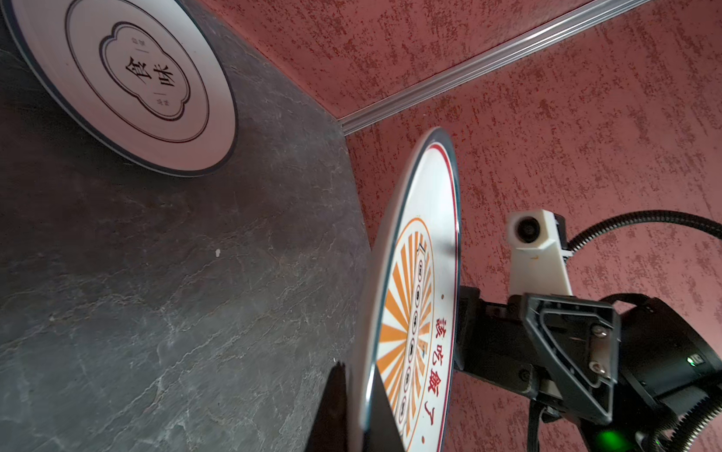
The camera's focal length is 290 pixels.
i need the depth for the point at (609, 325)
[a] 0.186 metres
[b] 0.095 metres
[a]
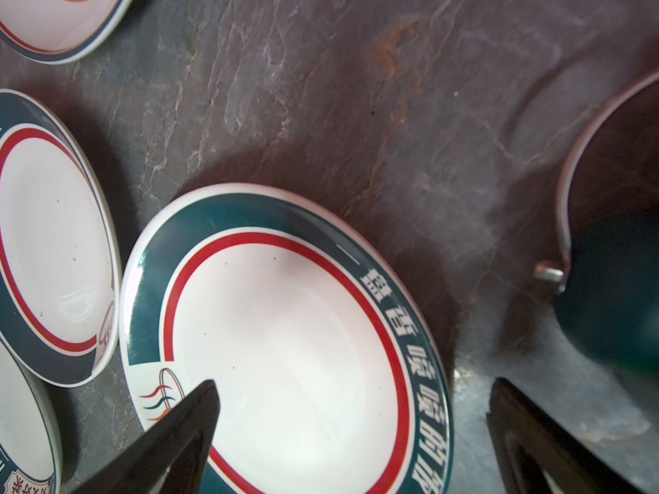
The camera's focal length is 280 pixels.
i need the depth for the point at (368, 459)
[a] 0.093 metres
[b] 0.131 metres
[b]
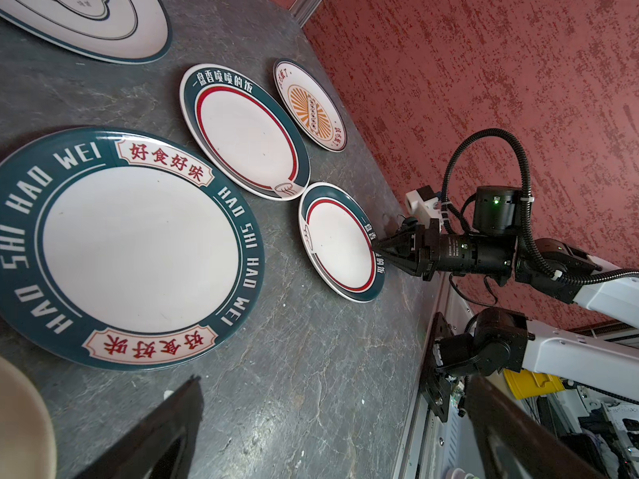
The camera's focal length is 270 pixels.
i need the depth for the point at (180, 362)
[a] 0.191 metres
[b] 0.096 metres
[a]
